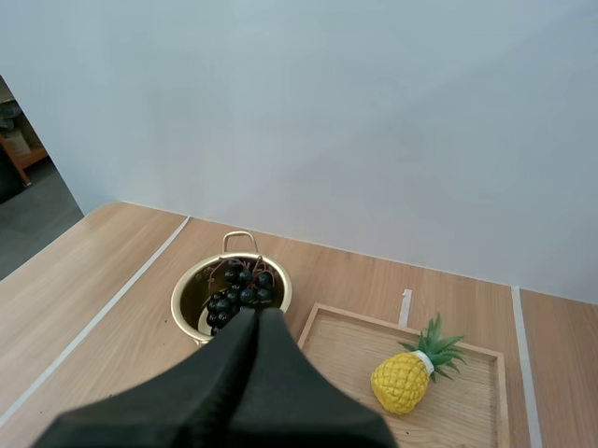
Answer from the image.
Input: Depth reading at the spot at pixel [13, 179]?
Output: Approximately 209.7 cm
Input: Of the spot at pixel [291, 35] and the spot at pixel [165, 343], which sits deeper in the scene?
Output: The spot at pixel [165, 343]
Input: Which one is more distant from the lens: the spot at pixel [244, 57] or the spot at pixel [103, 271]?
Output: The spot at pixel [103, 271]
Input: how far away is the spot at pixel [122, 209] from the camera in this shot
Output: Approximately 78.3 cm
